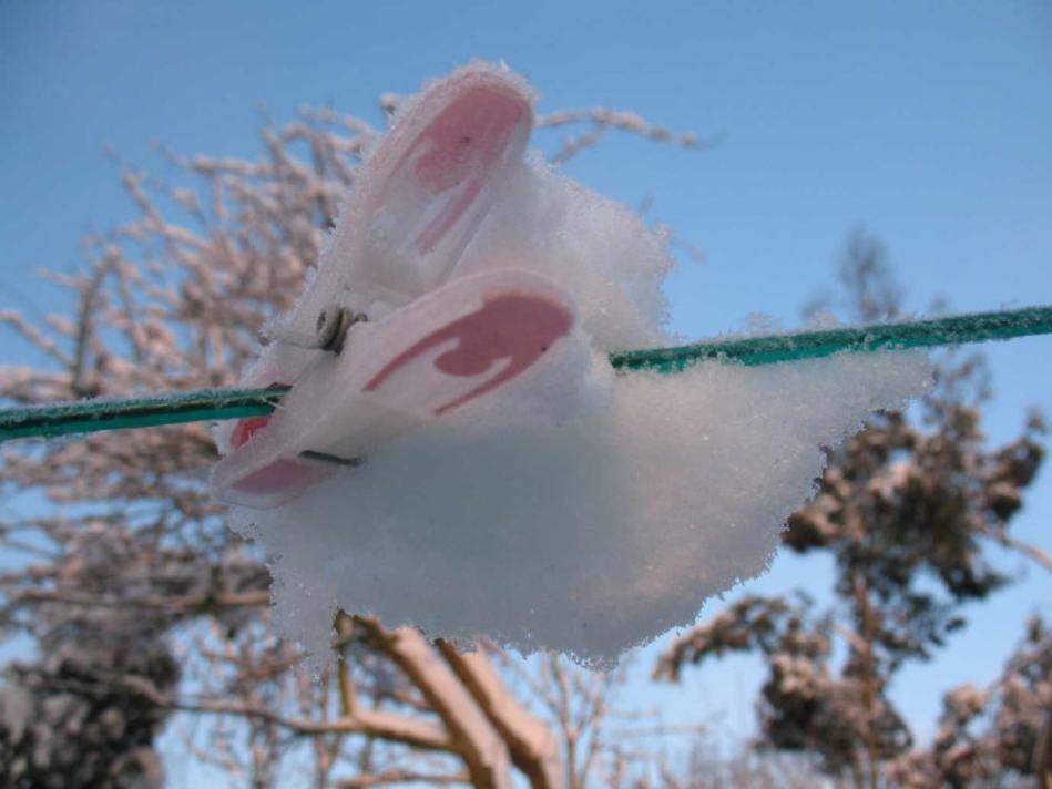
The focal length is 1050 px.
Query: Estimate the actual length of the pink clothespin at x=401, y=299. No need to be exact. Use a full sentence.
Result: Measured end to end, the pink clothespin at x=401, y=299 is approximately 72mm.
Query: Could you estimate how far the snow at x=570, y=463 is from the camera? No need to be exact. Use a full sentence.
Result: The z-distance from the camera to the snow at x=570, y=463 is 163mm.
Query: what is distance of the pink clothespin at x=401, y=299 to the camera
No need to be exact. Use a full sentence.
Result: The z-distance from the camera to the pink clothespin at x=401, y=299 is 160mm.
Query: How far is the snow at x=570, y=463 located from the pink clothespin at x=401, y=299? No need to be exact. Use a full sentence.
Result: As the crow flies, the snow at x=570, y=463 to the pink clothespin at x=401, y=299 is 36mm.
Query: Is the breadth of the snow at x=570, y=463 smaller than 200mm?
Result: Yes.
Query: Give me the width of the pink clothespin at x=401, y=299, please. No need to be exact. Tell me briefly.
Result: The true width of the pink clothespin at x=401, y=299 is 34mm.
